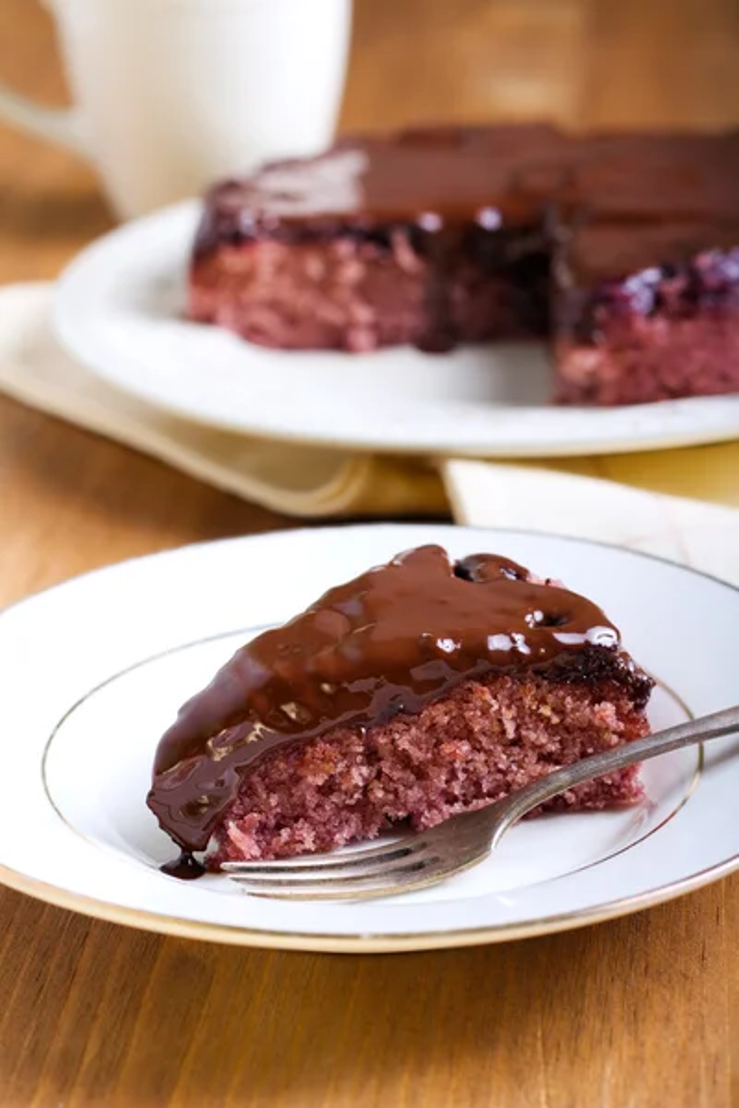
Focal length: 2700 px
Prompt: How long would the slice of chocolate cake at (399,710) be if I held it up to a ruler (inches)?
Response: 4.1 in

